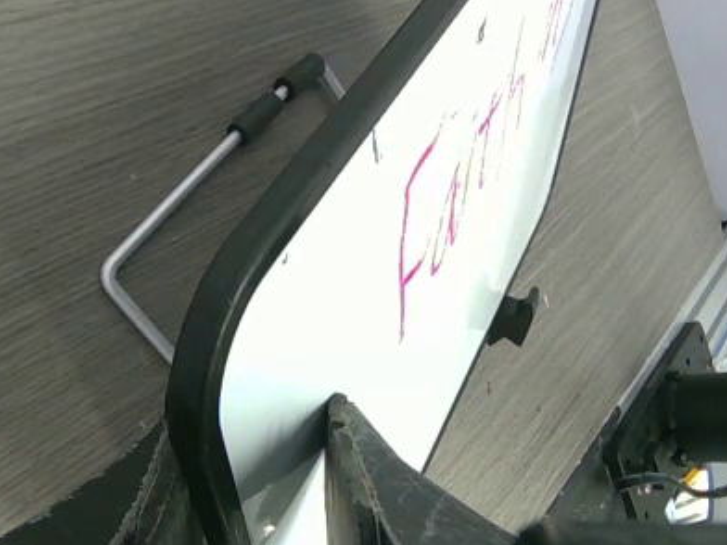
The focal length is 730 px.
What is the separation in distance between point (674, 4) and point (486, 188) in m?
0.566

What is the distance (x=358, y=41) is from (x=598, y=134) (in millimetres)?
255

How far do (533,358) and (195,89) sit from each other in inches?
9.88

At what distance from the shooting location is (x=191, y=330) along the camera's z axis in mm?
92

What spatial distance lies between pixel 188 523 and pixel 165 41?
0.211 metres

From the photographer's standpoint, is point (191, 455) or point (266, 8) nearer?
point (191, 455)

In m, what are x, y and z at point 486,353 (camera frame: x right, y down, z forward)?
(0.064, 0.043, 0.393)

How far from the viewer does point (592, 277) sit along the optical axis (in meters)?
0.503

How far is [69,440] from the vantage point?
0.693ft

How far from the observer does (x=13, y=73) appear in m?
0.220

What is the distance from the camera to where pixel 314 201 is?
0.344ft

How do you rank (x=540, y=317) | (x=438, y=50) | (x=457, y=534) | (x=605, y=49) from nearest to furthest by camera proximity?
(x=457, y=534) < (x=438, y=50) < (x=540, y=317) < (x=605, y=49)

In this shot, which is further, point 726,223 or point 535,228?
point 726,223

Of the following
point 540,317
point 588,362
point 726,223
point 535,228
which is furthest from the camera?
point 726,223

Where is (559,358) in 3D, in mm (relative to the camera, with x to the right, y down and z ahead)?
(117, 53, 452)

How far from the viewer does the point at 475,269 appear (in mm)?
262

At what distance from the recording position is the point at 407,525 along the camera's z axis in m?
0.083

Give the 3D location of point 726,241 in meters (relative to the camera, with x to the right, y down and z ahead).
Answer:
(0.338, -0.027, 0.728)

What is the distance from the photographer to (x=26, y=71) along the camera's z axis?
0.734 ft

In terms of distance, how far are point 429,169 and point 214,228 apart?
0.422ft

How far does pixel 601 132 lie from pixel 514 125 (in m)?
0.334

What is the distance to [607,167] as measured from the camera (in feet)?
1.809

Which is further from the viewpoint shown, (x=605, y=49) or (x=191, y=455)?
(x=605, y=49)
